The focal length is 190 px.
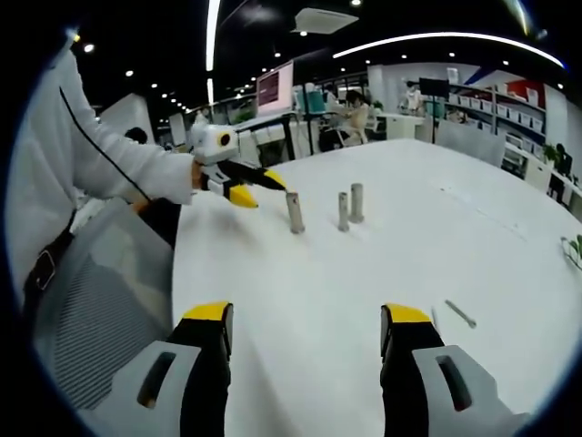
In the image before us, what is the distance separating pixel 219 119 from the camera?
14.863ft

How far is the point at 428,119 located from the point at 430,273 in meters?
4.144

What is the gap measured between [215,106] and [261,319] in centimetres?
594.5

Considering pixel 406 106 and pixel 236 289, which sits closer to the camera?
pixel 236 289

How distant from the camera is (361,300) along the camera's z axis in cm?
19.1

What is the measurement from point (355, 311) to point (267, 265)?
133 millimetres

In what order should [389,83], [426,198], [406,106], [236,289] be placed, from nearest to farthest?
[236,289] → [426,198] → [406,106] → [389,83]

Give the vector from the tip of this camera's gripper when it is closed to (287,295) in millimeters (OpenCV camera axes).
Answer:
(-18, 24, 87)

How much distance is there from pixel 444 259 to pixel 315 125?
220.8cm

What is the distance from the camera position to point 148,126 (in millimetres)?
3342

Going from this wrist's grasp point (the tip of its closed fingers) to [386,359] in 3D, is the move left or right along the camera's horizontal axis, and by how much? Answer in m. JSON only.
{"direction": "right", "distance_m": 0.055}

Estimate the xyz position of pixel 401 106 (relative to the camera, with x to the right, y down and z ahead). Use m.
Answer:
(2.624, -2.957, 3.811)

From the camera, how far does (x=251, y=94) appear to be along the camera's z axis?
463.7cm

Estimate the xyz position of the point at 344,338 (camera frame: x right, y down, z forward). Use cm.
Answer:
(4.3, 11.2, 15.7)

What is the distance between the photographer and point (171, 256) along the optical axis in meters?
0.309

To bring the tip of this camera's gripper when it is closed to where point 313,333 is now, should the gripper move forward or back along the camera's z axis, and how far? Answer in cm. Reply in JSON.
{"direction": "forward", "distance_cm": 4.2}

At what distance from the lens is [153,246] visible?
0.908ft

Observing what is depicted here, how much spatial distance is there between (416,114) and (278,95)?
4276 millimetres

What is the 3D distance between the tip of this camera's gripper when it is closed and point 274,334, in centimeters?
7.5

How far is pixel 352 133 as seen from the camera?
7.072ft

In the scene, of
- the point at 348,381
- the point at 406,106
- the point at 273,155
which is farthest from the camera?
the point at 406,106

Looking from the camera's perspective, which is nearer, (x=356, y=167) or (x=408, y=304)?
(x=408, y=304)

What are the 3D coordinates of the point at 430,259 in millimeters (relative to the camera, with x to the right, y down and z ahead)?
(179, 52, 216)

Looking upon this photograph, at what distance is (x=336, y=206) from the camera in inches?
14.54

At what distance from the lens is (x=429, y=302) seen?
6.52 inches

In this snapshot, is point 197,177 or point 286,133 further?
point 286,133

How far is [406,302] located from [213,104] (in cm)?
603.4
